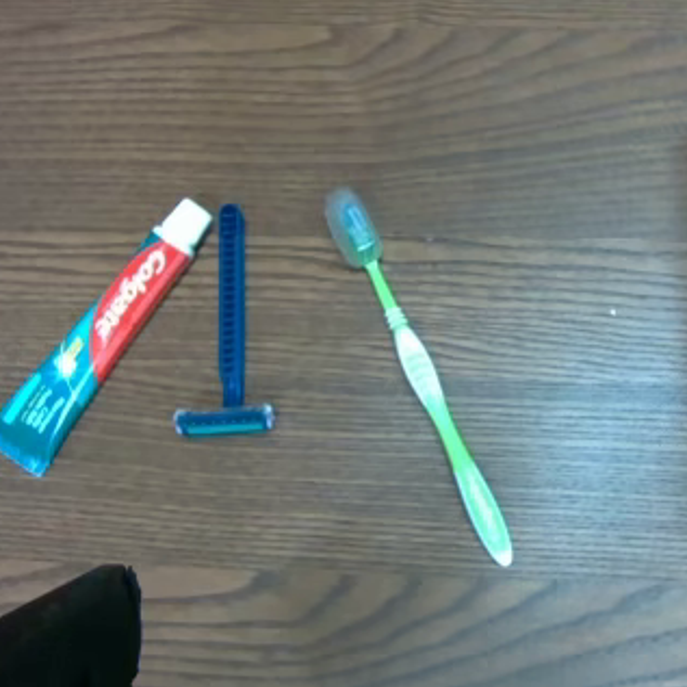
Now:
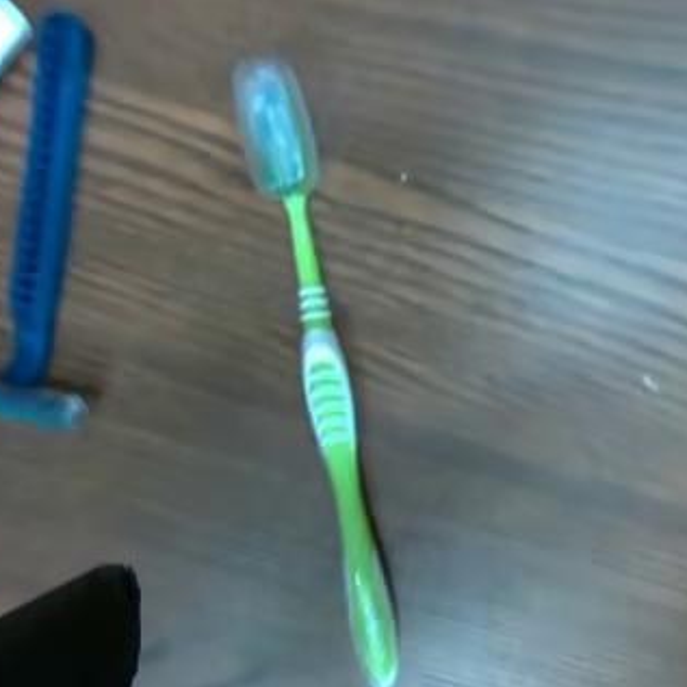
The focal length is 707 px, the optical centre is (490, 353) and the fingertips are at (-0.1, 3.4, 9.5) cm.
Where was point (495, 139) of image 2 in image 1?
[476, 205]
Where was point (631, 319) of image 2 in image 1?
[589, 278]
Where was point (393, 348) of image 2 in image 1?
[450, 335]
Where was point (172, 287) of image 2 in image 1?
[310, 337]
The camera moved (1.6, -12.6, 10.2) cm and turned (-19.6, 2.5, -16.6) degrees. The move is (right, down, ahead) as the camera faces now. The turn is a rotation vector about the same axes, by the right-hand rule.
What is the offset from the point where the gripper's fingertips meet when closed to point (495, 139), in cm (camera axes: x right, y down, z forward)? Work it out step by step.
In image 1: (476, 205)
Lens distortion: small
Without the rotation = (476, 205) rotated by (19.6, -2.5, 16.6) degrees = (529, -78)
Parallax in y = -78 − 139 = -217 px
Pixels from centre = -78 − 353 = -431 px
Depth = (focal length × move down − pixels from centre × move ahead) ÷ parallax = (707 × (-12.6) − (-431) × 10.2) ÷ (-217) = (-8908.2 − (-4396.2)) ÷ (-217) = -4512 ÷ (-217) = 20.8 cm
Right of the camera = (x − centre x) × depth ÷ focal length = (495 − 490) × 20.8 ÷ 707 = 0.1 cm
Down from the camera = (y − centre y) × depth ÷ focal length = (139 − 353) × 20.8 ÷ 707 = -6.3 cm
From the fingertips = (right, down, depth) − fingertips = (0.1, -6.3, 20.8) − (-0.1, 3.4, 9.5) = (0.2, -9.7, 11.3) cm
Between the fingers? no
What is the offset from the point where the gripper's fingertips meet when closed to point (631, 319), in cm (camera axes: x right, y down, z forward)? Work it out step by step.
In image 1: (589, 278)
Lens distortion: small
Without the rotation = (589, 278) rotated by (19.6, -2.5, 16.6) degrees = (622, 50)
Parallax in y = 50 − 319 = -269 px
Pixels from centre = 50 − 353 = -303 px
Depth = (focal length × move down − pixels from centre × move ahead) ÷ parallax = (707 × (-12.6) − (-303) × 10.2) ÷ (-269) = (-8908.2 − (-3090.6)) ÷ (-269) = -5817.6 ÷ (-269) = 21.6 cm
Right of the camera = (x − centre x) × depth ÷ focal length = (631 − 490) × 21.6 ÷ 707 = 4.3 cm
Down from the camera = (y − centre y) × depth ÷ focal length = (319 − 353) × 21.6 ÷ 707 = -1.0 cm
From the fingertips = (right, down, depth) − fingertips = (4.3, -1.0, 21.6) − (-0.1, 3.4, 9.5) = (4.4, -4.4, 12.1) cm
Between the fingers? no
